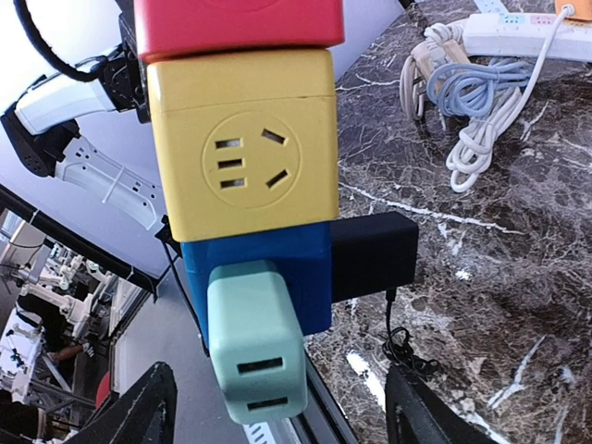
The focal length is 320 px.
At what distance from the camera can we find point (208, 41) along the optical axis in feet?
0.242

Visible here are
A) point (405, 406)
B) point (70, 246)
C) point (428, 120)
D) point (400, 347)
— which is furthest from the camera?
point (70, 246)

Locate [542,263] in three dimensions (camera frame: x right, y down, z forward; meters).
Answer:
(0.220, 0.035, 0.211)

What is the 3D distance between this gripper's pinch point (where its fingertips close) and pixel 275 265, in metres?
0.042

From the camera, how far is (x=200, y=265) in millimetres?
112

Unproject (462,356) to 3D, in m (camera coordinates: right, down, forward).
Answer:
(0.149, 0.113, 0.224)

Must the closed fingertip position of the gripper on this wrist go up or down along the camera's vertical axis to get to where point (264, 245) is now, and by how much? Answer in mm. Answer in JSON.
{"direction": "up", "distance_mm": 44}

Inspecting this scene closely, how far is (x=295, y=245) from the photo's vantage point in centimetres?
11.4

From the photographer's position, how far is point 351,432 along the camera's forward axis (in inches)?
9.91

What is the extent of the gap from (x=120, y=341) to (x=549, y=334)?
0.918m

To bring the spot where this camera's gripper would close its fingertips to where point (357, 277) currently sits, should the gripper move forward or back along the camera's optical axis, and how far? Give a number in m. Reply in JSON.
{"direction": "forward", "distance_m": 0.046}

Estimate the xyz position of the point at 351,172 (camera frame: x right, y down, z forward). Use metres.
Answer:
(0.095, -0.075, 0.462)

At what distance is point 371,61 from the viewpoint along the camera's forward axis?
1.997ft

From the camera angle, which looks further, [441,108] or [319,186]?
[441,108]

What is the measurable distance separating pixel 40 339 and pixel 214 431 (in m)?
3.338

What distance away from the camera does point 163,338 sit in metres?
0.593

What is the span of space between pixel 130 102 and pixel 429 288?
34.1 centimetres

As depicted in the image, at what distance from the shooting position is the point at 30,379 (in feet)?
7.074

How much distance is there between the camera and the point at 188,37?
0.236 ft

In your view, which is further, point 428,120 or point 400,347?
point 428,120

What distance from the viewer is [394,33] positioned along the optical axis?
60.5cm

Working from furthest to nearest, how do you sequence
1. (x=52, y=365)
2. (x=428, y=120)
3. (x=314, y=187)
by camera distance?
(x=52, y=365) → (x=428, y=120) → (x=314, y=187)

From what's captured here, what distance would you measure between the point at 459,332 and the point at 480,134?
0.192 meters

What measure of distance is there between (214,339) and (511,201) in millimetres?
306

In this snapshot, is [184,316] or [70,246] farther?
[70,246]

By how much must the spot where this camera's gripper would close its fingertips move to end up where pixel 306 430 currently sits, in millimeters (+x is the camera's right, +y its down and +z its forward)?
(20, 165, 189)

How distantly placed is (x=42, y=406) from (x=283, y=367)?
3.682 m
